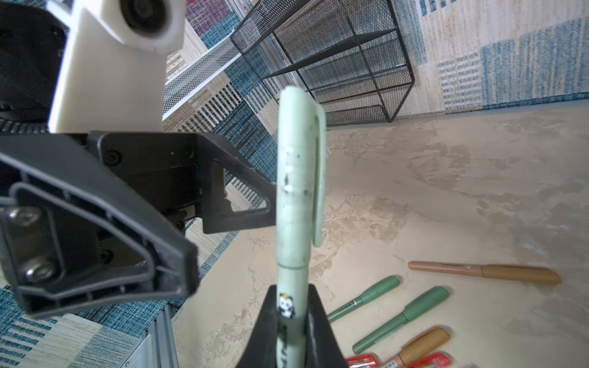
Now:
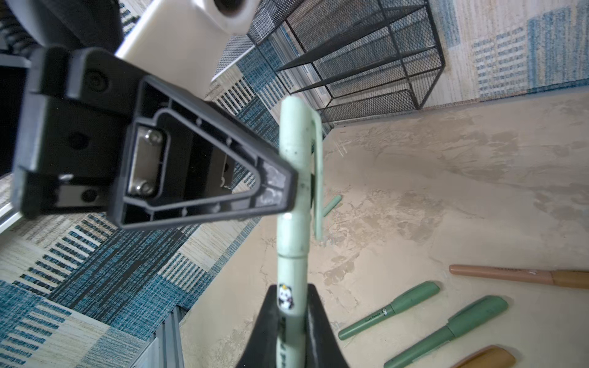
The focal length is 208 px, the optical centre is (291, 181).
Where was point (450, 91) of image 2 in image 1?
[420, 103]
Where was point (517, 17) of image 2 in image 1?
[472, 45]
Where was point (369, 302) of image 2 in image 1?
[343, 295]
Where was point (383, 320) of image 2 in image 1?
[353, 309]
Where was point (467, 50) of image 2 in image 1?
[433, 68]
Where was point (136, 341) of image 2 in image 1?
[128, 339]
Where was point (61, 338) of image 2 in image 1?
[54, 338]
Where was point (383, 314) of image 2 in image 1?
[354, 304]
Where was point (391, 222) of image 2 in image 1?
[365, 224]
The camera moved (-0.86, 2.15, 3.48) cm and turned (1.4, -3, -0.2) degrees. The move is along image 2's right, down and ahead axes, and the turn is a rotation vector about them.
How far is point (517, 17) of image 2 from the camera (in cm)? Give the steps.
Match in image 1: (472, 45)
Lens distortion: small, but non-square pixels can throw off triangulation
Depth ≈ 32.7 cm
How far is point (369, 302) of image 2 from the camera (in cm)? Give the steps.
Match in image 1: (343, 295)
Lens distortion: small, but non-square pixels can throw off triangulation
Depth ≈ 28.8 cm
